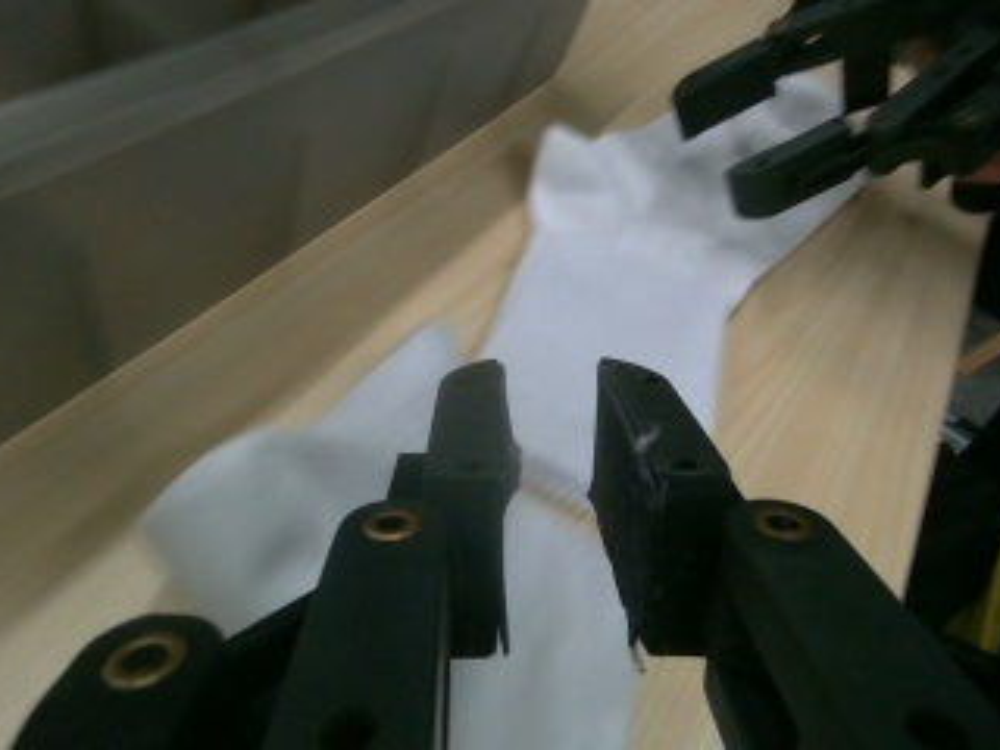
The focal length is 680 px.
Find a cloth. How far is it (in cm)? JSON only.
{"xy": [642, 264], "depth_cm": 23.3}
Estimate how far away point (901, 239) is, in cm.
30.4
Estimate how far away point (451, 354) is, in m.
0.194
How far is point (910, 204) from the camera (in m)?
0.326
